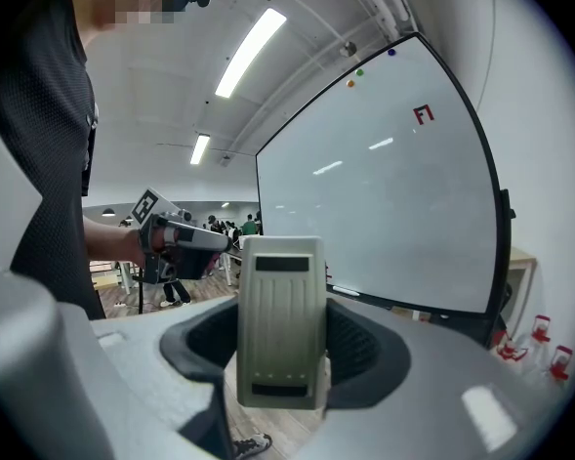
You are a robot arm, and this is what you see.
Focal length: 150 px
The range from the camera to the spot at (226, 205) is 521.1 cm.
Measured from the camera, the eraser at (281, 318) is 7.5 cm away.
In this photo, of the spot at (170, 139) and the spot at (349, 200), the more distant one is the spot at (170, 139).
